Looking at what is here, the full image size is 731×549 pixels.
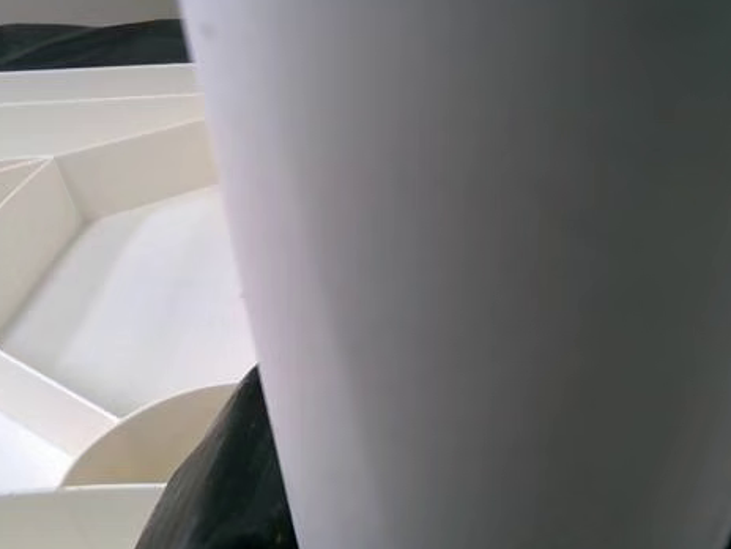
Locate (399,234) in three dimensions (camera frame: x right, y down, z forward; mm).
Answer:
(3, -3, 48)

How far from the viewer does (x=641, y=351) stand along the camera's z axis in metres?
0.049

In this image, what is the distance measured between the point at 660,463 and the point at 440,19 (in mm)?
43

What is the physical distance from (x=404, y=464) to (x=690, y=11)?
0.042 metres

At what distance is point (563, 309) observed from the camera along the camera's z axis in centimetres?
4.8

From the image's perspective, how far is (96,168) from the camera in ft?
1.093

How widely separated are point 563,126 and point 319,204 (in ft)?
0.064

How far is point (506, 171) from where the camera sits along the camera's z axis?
0.143 ft

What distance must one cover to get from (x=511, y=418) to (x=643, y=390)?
1.1 cm

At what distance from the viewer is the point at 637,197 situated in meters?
0.043

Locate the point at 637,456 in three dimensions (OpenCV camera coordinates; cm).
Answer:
(2.4, 1.6, 5.5)

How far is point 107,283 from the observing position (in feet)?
0.997

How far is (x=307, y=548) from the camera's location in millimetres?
61

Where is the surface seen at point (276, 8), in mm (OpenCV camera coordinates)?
(-6, -19, 46)

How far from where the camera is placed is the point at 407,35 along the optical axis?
0.042 metres

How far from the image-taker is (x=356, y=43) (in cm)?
4.4
